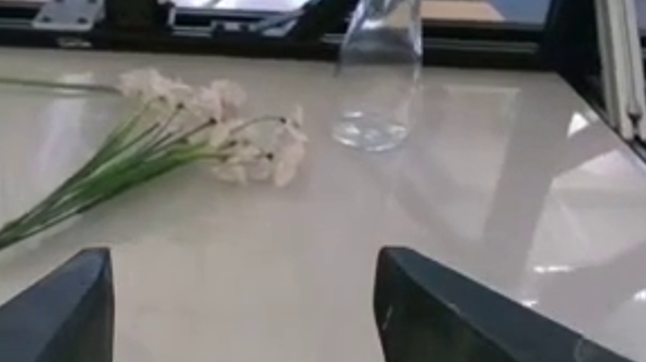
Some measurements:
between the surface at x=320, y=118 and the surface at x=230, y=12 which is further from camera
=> surface at x=230, y=12
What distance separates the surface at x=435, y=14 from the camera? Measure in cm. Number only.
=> 68.4
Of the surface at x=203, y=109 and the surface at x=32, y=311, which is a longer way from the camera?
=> surface at x=203, y=109
